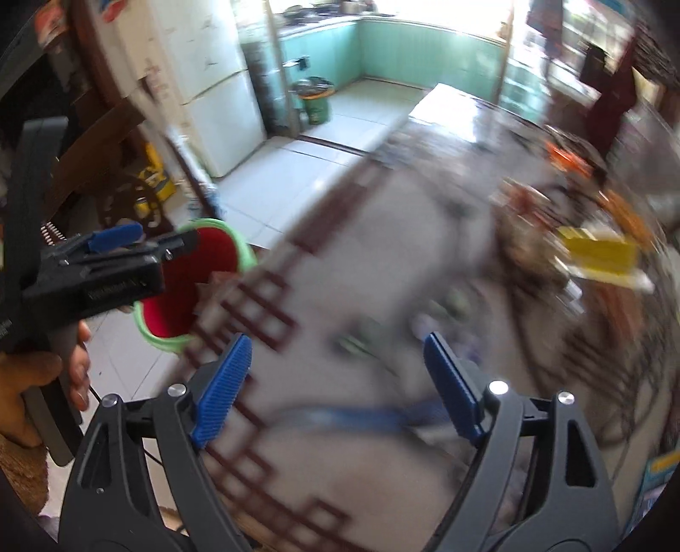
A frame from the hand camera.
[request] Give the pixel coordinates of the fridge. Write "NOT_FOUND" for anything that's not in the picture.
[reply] (204, 98)
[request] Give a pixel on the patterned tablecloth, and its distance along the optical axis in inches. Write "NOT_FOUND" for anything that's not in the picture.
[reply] (383, 263), 11 in
